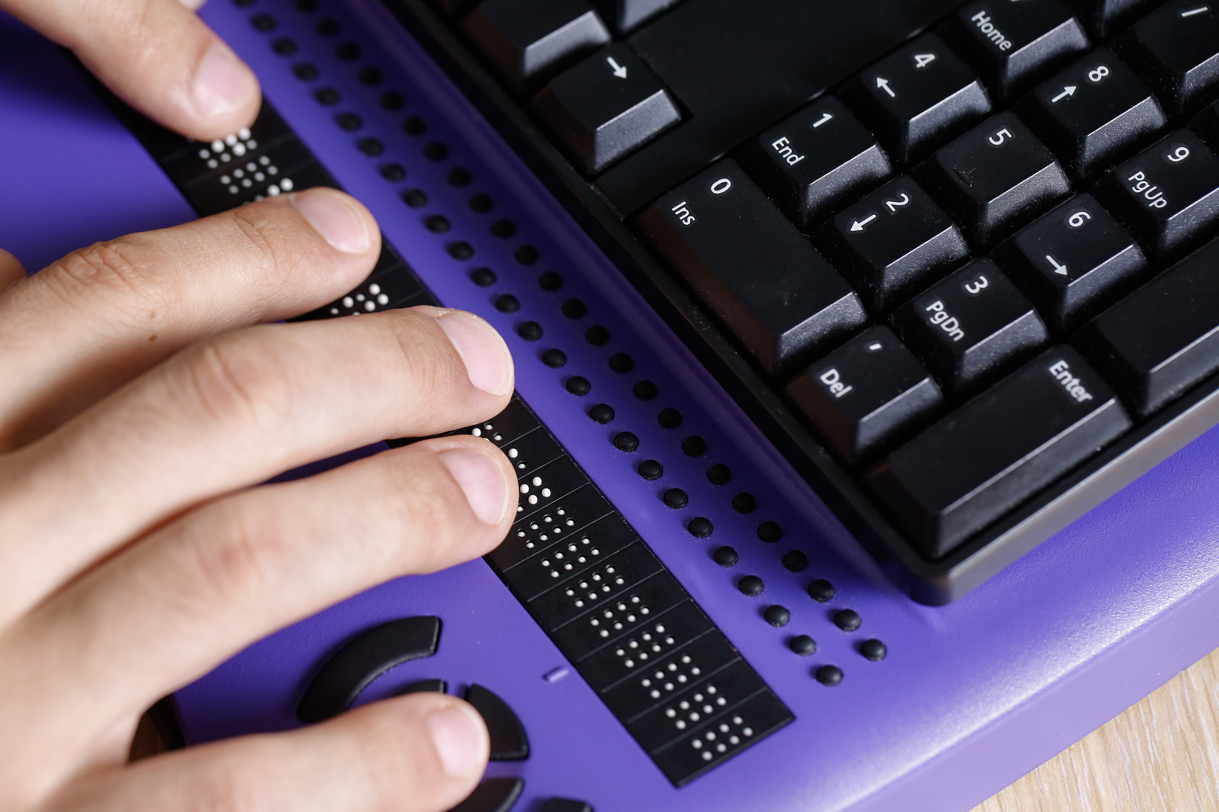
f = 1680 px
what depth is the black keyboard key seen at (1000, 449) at The estimated depth of the black keyboard key seen at (1000, 449) from the camera is 25.1 cm.
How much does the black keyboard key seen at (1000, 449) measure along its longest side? The estimated length of the black keyboard key seen at (1000, 449) is 3.7 cm.
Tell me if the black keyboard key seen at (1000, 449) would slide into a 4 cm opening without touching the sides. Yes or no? yes
